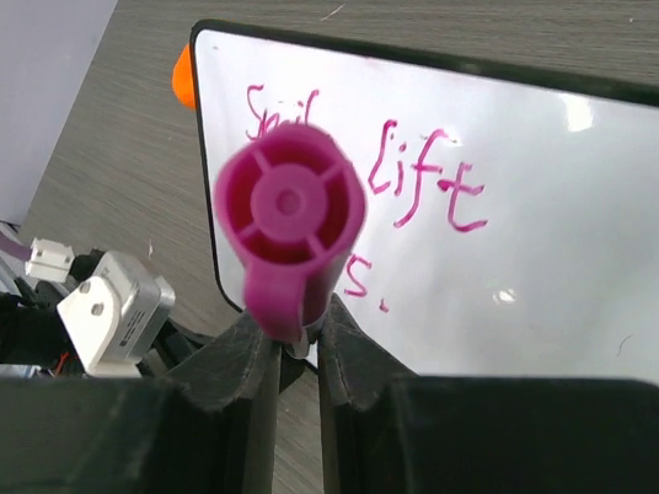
Operator: Please report the distance between the lens and the spot at column 10, row 199.
Robot: 0.702m
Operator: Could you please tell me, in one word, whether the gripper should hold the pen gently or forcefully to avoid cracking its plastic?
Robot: Gently
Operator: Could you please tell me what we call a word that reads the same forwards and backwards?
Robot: A palindrome
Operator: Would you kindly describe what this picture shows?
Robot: A dark gripper holds a magenta marker over a whiteboard with handwriting in the same colour, with part of a white and black device visible at the left.
Operator: Depth estimate for the magenta marker at column 288, row 210, please.
Robot: 0.064m
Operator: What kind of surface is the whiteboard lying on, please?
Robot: A grey wood-grain surface
